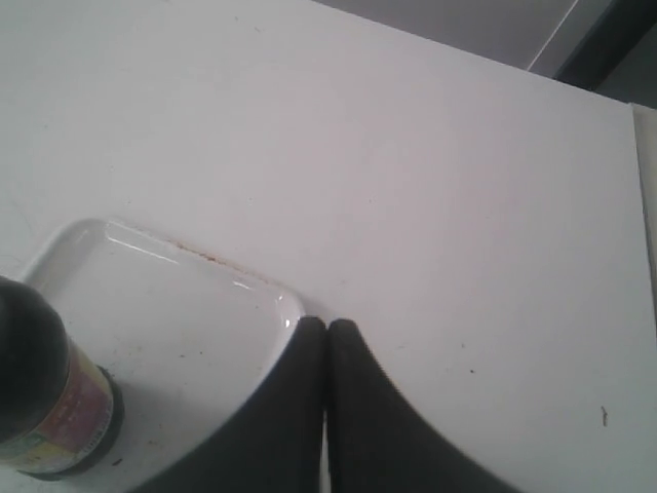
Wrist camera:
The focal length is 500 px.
### the bottle further from lens than the surface at (469, 278)
(Y/N)
Answer "skip" if you can't see it.
N

### Is the camera more than 5 centimeters away from the surface at (283, 389)? (Y/N)
Y

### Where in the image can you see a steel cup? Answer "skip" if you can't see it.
skip

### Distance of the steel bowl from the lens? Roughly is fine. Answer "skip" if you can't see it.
skip

### Where in the image can you see the tray? Answer "skip" if you can't see it.
(196, 319)

